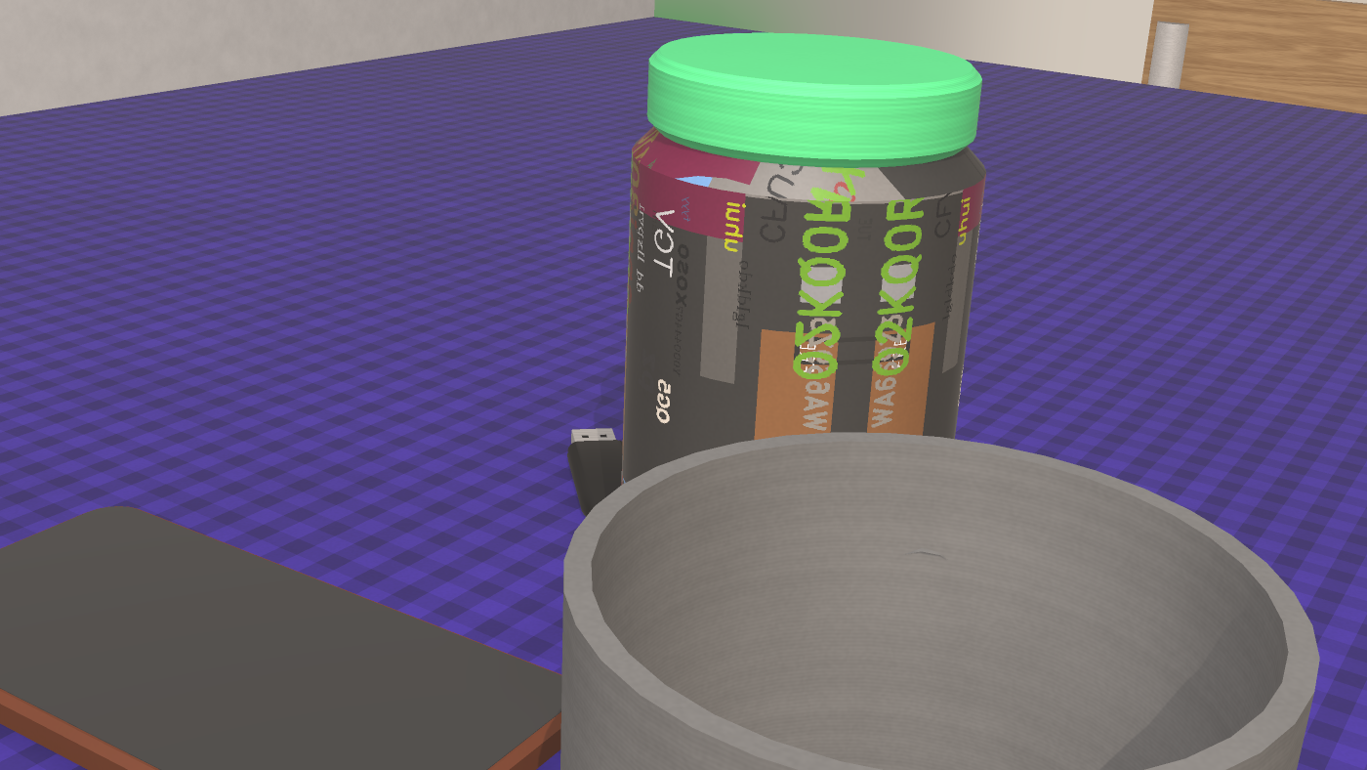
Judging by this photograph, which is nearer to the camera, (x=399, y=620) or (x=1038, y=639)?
(x=1038, y=639)

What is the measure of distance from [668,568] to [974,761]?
57 millimetres

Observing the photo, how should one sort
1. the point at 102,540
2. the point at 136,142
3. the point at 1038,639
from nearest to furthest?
the point at 1038,639 < the point at 102,540 < the point at 136,142

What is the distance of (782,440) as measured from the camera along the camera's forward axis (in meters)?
0.20

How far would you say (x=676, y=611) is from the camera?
19.4 cm

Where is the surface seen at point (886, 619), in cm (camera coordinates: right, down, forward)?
(2.8, 3.2, 20.8)

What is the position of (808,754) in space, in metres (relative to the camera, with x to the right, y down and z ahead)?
(0.011, 0.033, 0.132)

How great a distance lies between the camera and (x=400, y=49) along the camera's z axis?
4.00 meters

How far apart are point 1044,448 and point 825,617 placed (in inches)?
10.39

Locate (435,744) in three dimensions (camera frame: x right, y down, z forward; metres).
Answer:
(-0.047, 0.069, 0.287)

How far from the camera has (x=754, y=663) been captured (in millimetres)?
207

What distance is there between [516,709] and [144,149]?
1.826 ft

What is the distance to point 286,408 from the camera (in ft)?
1.50

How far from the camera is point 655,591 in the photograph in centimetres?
19.0

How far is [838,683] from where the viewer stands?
8.34 inches

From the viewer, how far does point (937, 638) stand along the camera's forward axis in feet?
0.68

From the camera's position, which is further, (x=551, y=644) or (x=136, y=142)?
(x=136, y=142)

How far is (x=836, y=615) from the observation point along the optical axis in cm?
20.8

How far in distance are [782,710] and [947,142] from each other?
4.65 inches

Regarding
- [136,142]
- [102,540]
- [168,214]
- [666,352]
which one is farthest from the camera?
[136,142]

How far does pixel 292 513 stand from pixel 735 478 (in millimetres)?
228

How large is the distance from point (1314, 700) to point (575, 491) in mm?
192

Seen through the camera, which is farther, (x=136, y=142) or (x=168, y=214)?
(x=136, y=142)
